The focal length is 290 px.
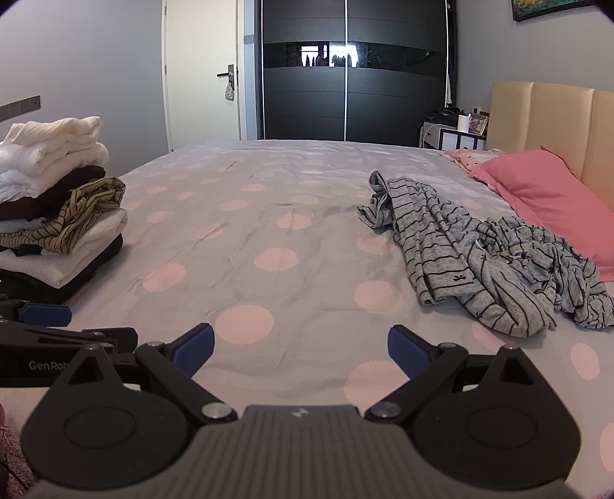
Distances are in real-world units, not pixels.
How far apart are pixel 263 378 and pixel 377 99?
99.71 inches

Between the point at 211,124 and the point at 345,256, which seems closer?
the point at 345,256

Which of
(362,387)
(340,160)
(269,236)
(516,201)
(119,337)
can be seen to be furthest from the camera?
(340,160)

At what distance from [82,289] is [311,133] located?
2.428m

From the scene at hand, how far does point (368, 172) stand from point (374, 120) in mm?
1666

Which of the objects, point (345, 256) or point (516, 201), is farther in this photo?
point (516, 201)

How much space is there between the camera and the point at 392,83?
2.088 metres

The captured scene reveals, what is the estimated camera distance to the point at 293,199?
0.725 metres

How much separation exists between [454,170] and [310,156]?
647 millimetres

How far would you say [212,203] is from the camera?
0.708 m

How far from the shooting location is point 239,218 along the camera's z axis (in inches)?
24.40

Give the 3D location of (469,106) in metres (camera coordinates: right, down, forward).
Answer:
(1.366, -1.248, 1.832)

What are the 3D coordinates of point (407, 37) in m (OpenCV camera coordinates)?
(0.910, -1.925, 1.824)

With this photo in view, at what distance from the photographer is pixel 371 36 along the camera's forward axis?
1886mm

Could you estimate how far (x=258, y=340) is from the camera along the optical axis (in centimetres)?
32.7

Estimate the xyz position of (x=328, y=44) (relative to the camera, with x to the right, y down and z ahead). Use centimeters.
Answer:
(22.3, -186.0, 199.2)

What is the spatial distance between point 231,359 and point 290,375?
0.225ft

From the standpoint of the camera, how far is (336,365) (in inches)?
11.74

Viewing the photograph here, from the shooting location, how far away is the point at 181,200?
0.739 metres

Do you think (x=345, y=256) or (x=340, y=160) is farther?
(x=340, y=160)

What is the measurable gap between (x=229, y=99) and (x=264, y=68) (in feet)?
1.436

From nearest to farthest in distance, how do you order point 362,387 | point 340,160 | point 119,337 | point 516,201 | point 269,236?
point 119,337 < point 362,387 < point 269,236 < point 516,201 < point 340,160

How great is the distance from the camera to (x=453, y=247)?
0.402m
